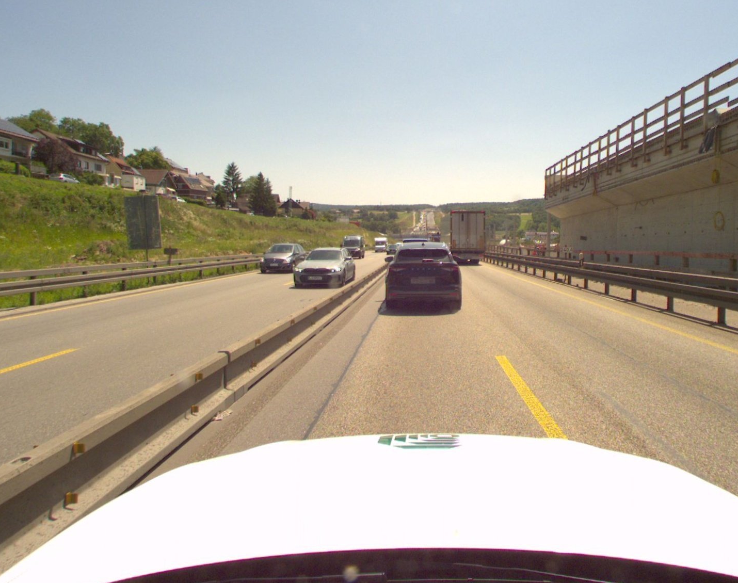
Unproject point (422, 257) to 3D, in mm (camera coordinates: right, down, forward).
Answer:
(1244, -773, 11134)

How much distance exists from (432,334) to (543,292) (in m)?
8.16

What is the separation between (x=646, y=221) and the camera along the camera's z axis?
20294 millimetres

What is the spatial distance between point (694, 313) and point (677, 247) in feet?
29.1

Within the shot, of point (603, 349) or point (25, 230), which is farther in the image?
point (25, 230)

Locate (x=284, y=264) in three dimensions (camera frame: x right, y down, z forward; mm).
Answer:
(-4417, -1470, 27492)

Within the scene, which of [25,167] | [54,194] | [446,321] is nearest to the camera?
[446,321]

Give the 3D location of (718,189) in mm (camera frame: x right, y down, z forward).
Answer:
(11399, -3249, 15095)

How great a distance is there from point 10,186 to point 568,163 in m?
44.5

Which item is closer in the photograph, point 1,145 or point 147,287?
point 147,287

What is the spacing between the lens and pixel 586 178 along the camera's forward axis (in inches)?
974

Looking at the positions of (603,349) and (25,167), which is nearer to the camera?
(603,349)

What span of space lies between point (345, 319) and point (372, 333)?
1.93 m

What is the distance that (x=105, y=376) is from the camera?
6457 mm

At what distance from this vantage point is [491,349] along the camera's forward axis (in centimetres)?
736

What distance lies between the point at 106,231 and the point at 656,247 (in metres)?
43.3

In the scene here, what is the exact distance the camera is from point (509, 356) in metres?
6.78

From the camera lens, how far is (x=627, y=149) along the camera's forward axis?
19282 mm

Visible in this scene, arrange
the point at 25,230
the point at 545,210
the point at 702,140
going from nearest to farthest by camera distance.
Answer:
the point at 702,140 < the point at 545,210 < the point at 25,230

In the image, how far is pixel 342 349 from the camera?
25.0 feet

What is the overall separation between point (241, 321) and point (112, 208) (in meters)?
47.1

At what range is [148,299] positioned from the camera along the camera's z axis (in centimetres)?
1550

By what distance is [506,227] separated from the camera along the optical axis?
58032mm
